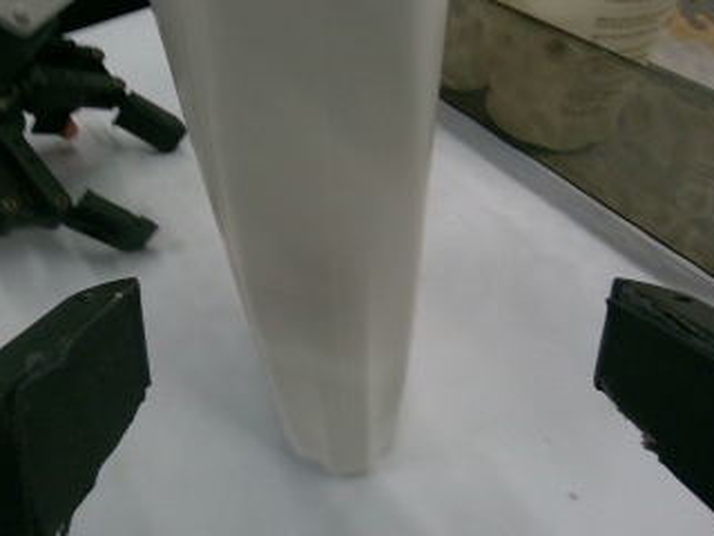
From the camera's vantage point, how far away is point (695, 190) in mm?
225

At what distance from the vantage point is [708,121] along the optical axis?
0.21m

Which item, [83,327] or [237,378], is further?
[237,378]

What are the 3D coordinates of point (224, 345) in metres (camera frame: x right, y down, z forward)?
(-0.062, 0.036, 0.223)

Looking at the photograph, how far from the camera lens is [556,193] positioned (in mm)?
280

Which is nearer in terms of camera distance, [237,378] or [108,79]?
[237,378]

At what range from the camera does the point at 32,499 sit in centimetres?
5.6

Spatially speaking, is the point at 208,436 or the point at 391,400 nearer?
the point at 391,400

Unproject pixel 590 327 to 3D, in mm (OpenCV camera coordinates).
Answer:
(106, 27, 227)

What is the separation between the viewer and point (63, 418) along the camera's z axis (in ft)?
0.20

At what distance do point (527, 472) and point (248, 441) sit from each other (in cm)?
10.9

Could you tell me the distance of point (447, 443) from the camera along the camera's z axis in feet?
0.64

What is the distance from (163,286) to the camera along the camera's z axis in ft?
0.80

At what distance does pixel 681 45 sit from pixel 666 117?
0.555 ft

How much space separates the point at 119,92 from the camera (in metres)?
0.28

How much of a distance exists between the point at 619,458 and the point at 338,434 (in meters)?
0.11

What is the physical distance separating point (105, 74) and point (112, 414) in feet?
0.88
